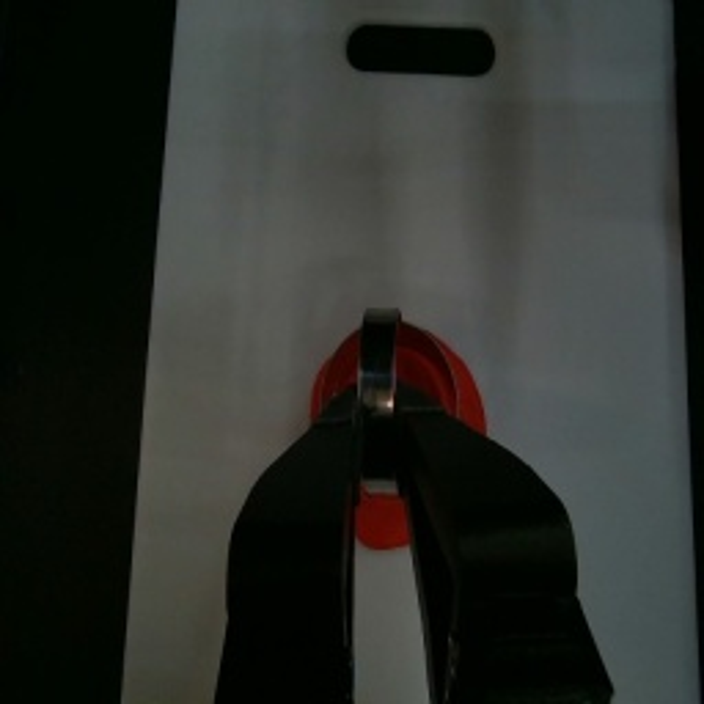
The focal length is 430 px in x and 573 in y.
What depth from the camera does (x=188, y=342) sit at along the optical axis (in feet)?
0.76

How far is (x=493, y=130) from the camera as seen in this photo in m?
0.24

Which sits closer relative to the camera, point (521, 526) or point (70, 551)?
point (521, 526)

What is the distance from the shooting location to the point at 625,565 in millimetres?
213

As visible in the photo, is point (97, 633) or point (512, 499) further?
point (97, 633)

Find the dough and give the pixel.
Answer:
(452, 389)

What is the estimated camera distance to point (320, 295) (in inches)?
9.16

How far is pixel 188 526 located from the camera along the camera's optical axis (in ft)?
0.72

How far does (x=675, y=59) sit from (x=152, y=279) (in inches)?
12.13

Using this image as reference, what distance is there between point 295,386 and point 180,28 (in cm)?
17.5

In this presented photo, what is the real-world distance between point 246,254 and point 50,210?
4.52 inches

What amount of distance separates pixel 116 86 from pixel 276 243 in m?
0.12

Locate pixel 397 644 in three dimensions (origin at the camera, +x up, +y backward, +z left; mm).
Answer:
(-108, -212, -24)

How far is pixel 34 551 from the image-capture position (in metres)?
0.22

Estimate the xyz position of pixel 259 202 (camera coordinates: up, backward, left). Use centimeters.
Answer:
(6.3, -24.0, 5.0)

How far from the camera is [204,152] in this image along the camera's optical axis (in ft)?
0.80

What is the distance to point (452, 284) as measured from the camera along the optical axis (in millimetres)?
232

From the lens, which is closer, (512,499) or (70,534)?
(512,499)
